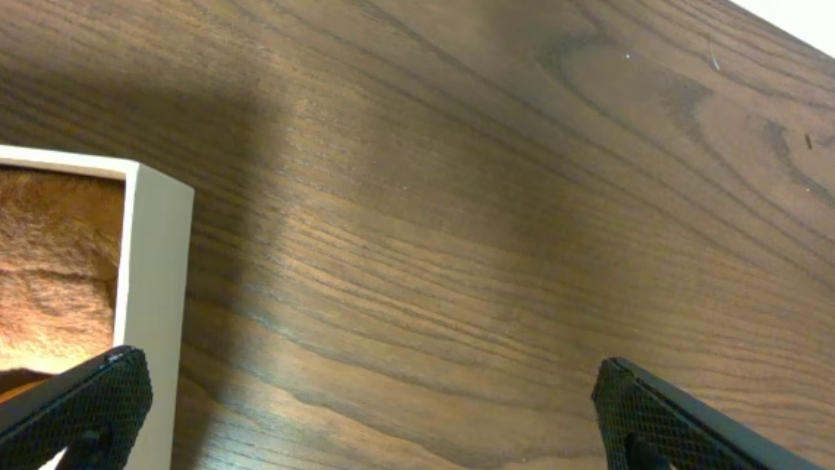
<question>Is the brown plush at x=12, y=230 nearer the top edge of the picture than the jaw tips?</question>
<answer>yes</answer>
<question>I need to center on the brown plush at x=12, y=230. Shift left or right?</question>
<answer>left</answer>
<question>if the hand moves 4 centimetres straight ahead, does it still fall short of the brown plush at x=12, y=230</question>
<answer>yes</answer>
